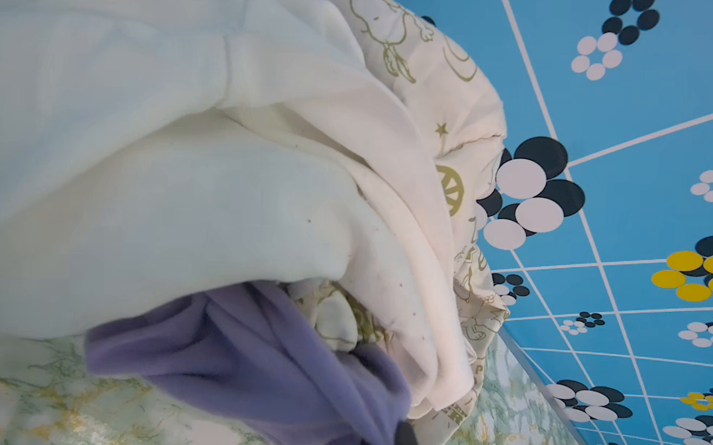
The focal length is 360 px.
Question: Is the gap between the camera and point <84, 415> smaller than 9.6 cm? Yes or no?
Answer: No.

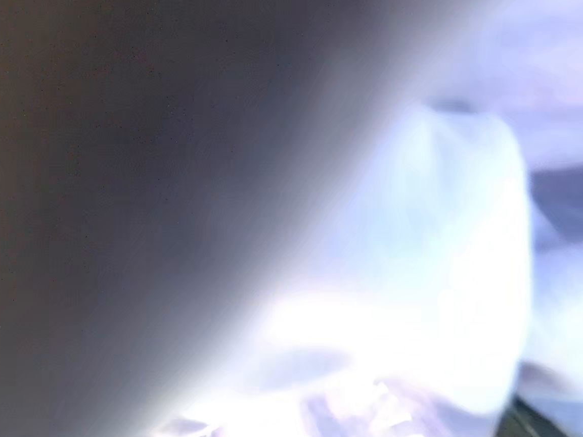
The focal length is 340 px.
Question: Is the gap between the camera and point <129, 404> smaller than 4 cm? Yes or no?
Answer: No.

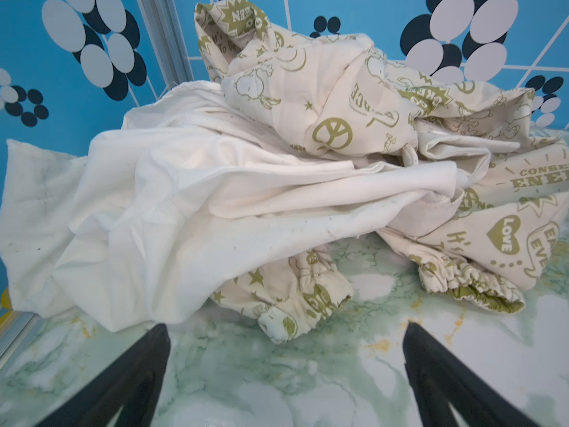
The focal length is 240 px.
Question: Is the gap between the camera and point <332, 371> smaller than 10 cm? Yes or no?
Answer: No.

